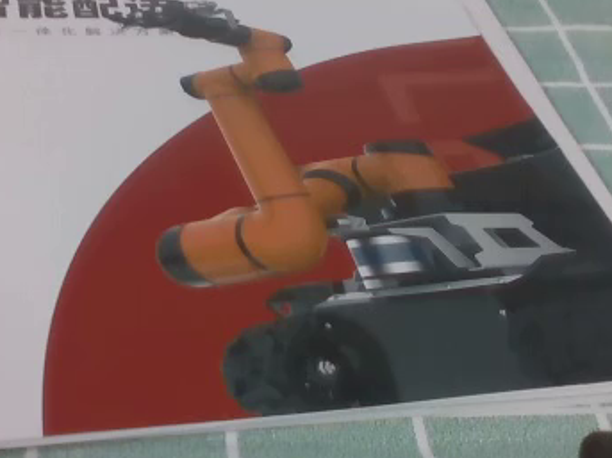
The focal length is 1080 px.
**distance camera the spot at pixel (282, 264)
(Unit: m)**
0.294 m from the camera.

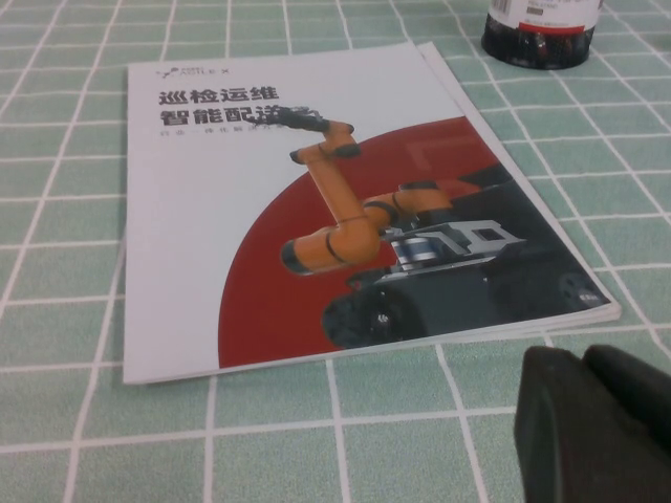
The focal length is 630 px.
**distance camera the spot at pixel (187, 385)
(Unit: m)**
0.242 m from the camera.

